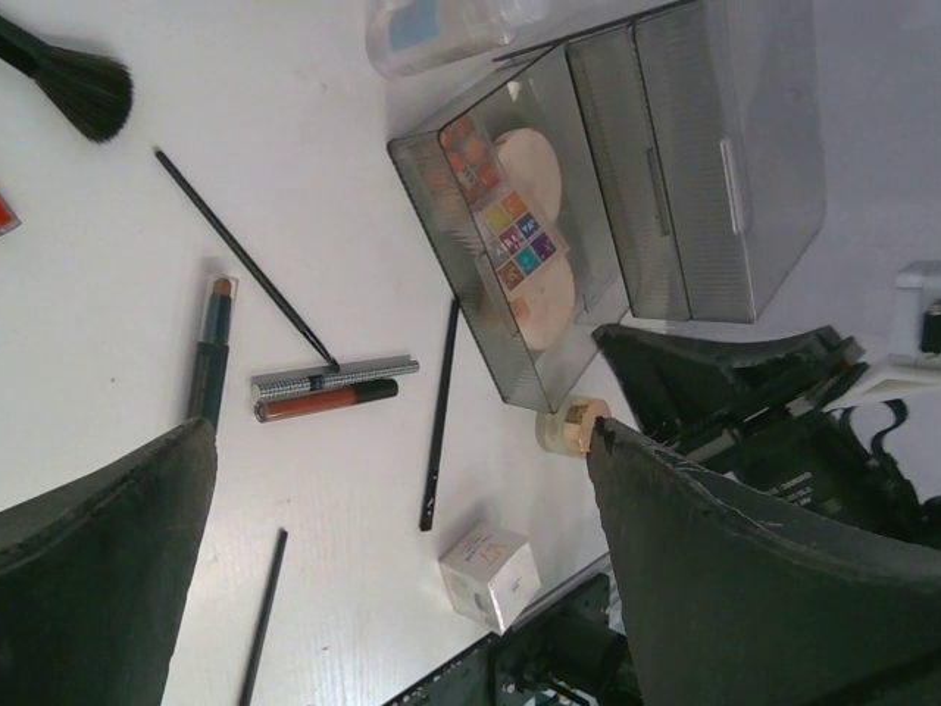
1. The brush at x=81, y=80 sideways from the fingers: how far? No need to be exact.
0.14 metres to the left
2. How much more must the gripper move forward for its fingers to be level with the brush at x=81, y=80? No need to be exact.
0.19 metres
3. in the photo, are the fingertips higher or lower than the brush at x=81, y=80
lower
